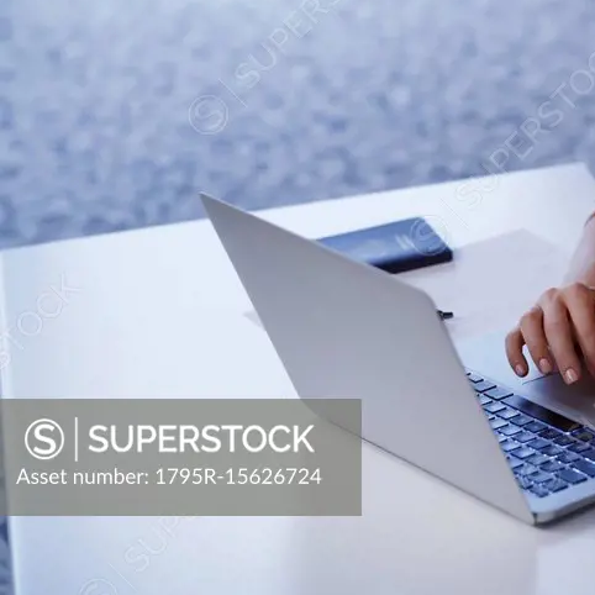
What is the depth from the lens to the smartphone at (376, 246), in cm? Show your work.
Edges: (316, 240), (452, 258)
Real size parallel to the image plane ≈ 12.4 cm
Size in pixels = √((452 - 316)² + (258 - 240)²) = 137 px
Focal length ≈ 3370 px
Distance = focal length · real size / size in pixels = 3370 · 12.4 / 137 = 305.0 cm
